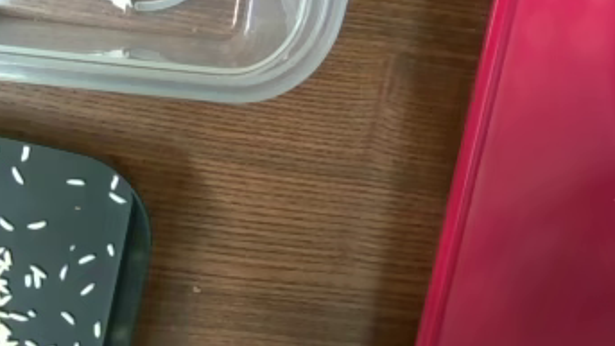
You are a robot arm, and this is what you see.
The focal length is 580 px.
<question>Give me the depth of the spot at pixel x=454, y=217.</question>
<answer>Estimated at 235 millimeters.</answer>
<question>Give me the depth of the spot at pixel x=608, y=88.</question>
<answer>Estimated at 235 millimeters.</answer>
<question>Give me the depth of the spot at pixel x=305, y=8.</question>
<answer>Estimated at 109 millimeters.</answer>
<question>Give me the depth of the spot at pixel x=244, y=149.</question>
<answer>Estimated at 215 millimeters.</answer>
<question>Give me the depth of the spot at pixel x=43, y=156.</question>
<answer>Estimated at 199 millimeters.</answer>
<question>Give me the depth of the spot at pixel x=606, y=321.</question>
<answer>Estimated at 258 millimeters.</answer>
